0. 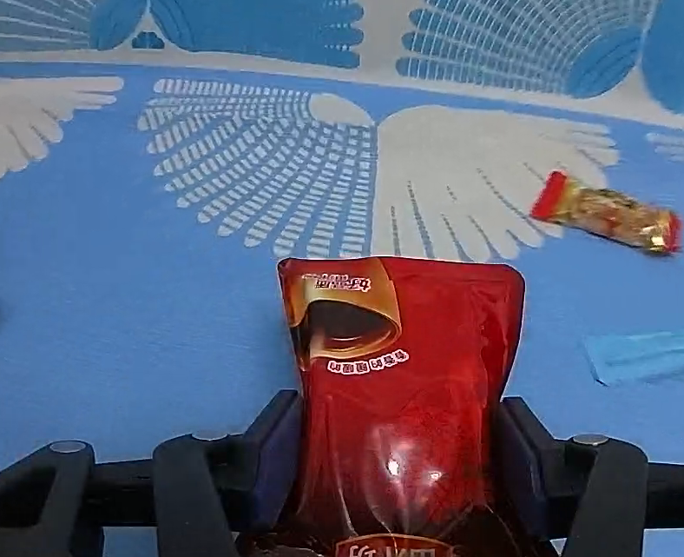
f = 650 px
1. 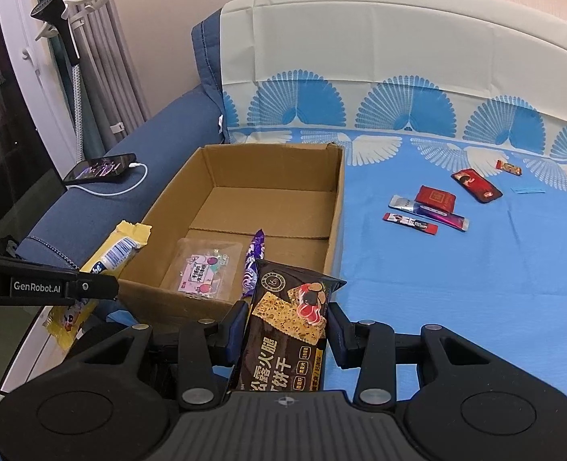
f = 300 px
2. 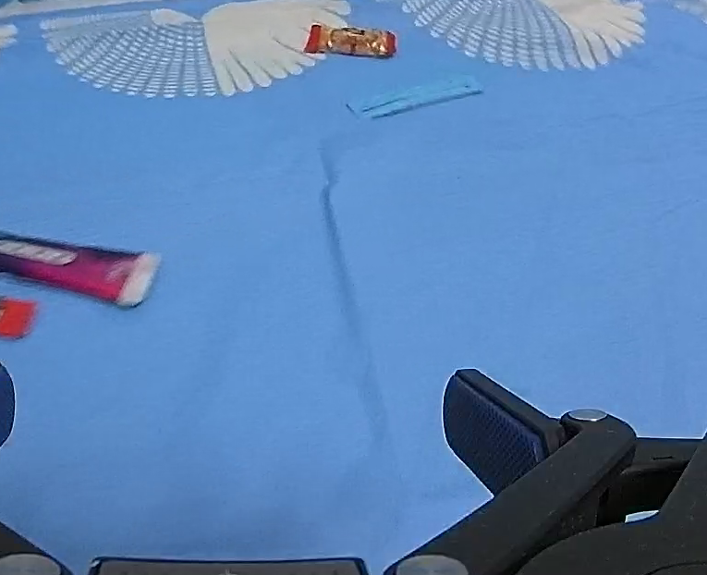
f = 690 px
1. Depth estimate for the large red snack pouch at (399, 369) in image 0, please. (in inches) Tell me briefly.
Looks like 5.7 inches.
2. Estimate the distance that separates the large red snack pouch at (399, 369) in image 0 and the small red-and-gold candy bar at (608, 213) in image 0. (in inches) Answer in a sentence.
The distance is about 7.5 inches.
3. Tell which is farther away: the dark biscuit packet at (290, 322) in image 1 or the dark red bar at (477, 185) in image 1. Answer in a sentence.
I'd go with the dark red bar.
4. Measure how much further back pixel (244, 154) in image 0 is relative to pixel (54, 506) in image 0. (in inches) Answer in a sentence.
That's about 10.1 inches.
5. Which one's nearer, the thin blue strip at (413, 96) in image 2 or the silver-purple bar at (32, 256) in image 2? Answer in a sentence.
The closer one is the silver-purple bar.
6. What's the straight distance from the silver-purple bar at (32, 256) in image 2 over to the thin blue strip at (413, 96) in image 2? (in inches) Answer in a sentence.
My estimate is 11.5 inches.
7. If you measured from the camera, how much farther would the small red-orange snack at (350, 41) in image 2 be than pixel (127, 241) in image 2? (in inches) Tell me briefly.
About 5.7 inches.
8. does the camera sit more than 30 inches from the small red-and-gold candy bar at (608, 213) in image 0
no
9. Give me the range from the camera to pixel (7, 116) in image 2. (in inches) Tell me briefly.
Maybe 18.1 inches.
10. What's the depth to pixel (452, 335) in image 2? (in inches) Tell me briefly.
Estimated at 14.1 inches.
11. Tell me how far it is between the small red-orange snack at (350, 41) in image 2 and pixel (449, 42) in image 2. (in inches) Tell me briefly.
Best guess: 3.4 inches.
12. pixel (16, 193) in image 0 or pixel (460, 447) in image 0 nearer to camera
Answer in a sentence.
It looks like pixel (460, 447) in image 0 is nearer.
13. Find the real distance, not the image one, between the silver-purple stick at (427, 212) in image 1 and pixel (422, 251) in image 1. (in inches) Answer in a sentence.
It comes to 4.0 inches.
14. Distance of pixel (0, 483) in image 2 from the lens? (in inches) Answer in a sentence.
It's about 11.1 inches away.
